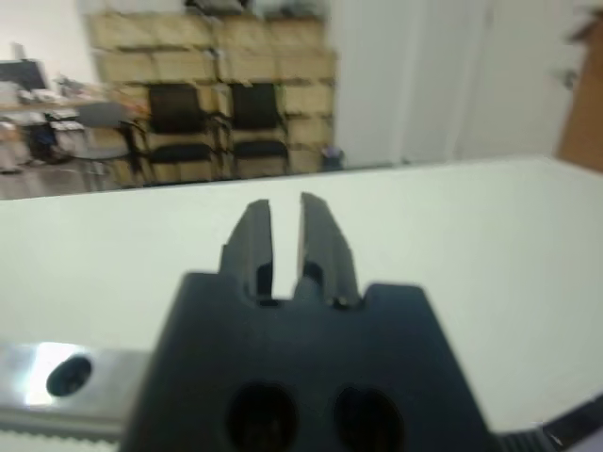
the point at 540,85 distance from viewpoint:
1.7m
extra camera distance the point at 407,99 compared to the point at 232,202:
2.0m
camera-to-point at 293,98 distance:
2.6m
